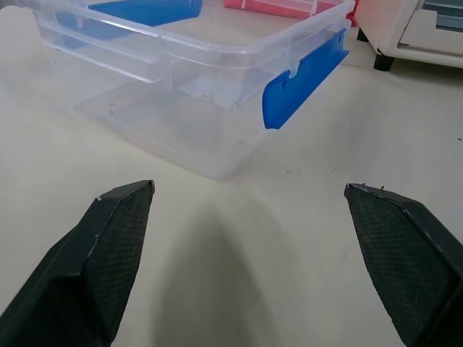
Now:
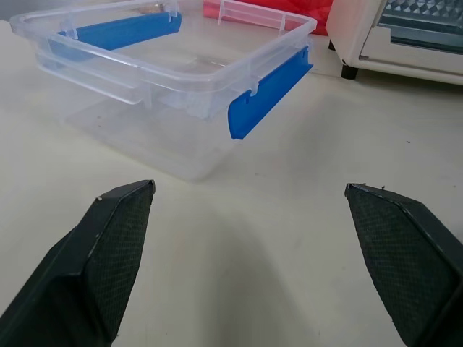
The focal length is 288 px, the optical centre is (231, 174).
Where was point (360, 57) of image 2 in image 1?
[399, 45]
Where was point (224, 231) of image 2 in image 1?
[254, 238]
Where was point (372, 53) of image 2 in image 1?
[414, 41]
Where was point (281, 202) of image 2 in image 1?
[318, 204]
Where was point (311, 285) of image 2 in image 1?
[363, 310]
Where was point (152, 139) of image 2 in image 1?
[169, 129]
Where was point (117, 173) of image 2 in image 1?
[130, 167]
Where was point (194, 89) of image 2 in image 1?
[226, 63]
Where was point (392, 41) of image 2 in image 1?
[438, 27]
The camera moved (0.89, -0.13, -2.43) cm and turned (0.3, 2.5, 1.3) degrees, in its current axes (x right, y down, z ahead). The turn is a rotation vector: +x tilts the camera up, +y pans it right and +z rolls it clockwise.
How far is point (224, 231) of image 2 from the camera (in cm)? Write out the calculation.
Match in image 1: (254, 238)
Lens distortion: small
Without the rotation = (254, 238) rotated by (-0.3, -2.5, -1.3) degrees = (243, 239)
Disparity in x = 243 - 224 = 19 px
Pixels from centre = 243 - 231 = 12 px
Depth = (focal length × move right - pixels from centre × move ahead) / disparity = (288 × 0.89 - 12 × (-2.43)) / 19 = (256.32 - (-29.16)) / 19 = 285.48 / 19 = 15.0 cm
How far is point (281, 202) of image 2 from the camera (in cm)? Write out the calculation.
Match in image 1: (318, 204)
Lens distortion: small
Without the rotation = (318, 204) rotated by (-0.3, -2.5, -1.3) degrees = (305, 203)
Disparity in x = 305 - 281 = 24 px
Pixels from centre = 305 - 231 = 74 px
Depth = (focal length × move right - pixels from centre × move ahead) / disparity = (288 × 0.89 - 74 × (-2.43)) / 24 = (256.32 - (-179.82)) / 24 = 436.14 / 24 = 18.2 cm
